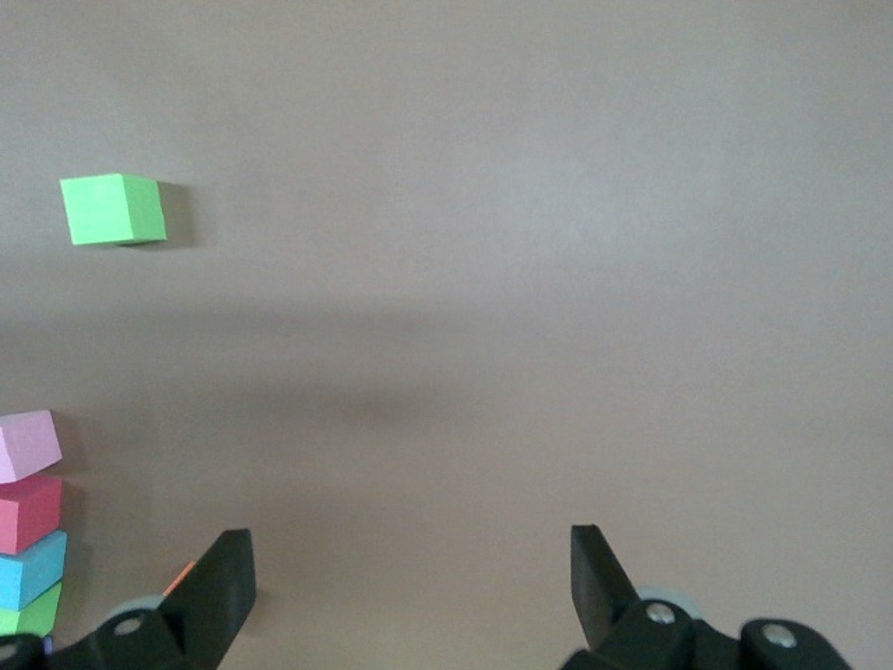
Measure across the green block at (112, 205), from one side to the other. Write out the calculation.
True size ≈ 6.3 cm
Opposite edges: (109, 175), (117, 243)
Size in the image = √((117 - 109)² + (243 - 175)²) = 68 px
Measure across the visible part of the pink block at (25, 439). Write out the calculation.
True size ≈ 6.6 cm
Opposite edges: (22, 413), (31, 474)
Size in the image = √((31 - 22)² + (474 - 413)²) = 62 px
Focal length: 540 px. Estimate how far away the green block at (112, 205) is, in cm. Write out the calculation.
Depth = focal length × true size / size in the image = 540 × 6.3 / 68 = 50.0 cm
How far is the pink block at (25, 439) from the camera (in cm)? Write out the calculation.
Depth = focal length × true size / size in the image = 540 × 6.6 / 62 = 57.5 cm
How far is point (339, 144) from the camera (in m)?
0.540
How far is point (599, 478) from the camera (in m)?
0.579
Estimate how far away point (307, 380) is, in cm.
58.2
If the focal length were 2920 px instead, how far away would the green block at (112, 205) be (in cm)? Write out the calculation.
Depth = focal length × true size / size in the image = 2920 × 6.3 / 68 = 270.5 cm
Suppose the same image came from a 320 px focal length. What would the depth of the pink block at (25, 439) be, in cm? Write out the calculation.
Depth = focal length × true size / size in the image = 320 × 6.6 / 62 = 34.1 cm
